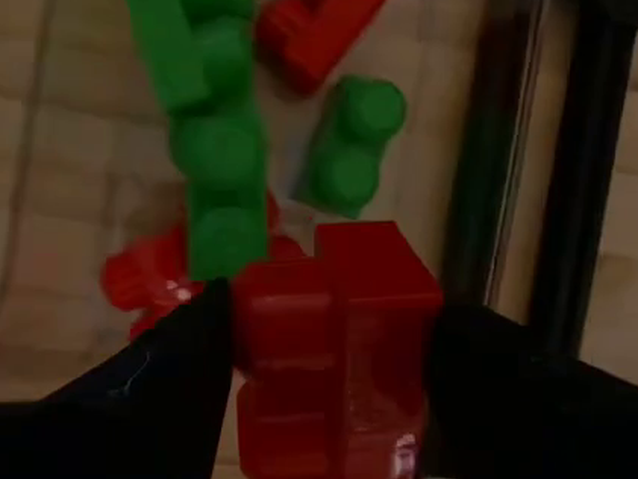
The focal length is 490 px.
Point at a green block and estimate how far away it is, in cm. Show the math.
Pixel: (364, 112)
Endpoints: (327, 212), (376, 81)
Size in the image = √((376 - 327)² + (212 - 81)²) = 140 px
True size ≈ 6.1 cm
Distance from the camera = focal length · true size / size in the image = 490 · 6.1 / 140 = 21.4 cm
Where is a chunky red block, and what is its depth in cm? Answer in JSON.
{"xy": [311, 25], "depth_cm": 21.3}
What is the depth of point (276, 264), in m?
0.102
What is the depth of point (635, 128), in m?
0.274
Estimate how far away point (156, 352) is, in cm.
7.1
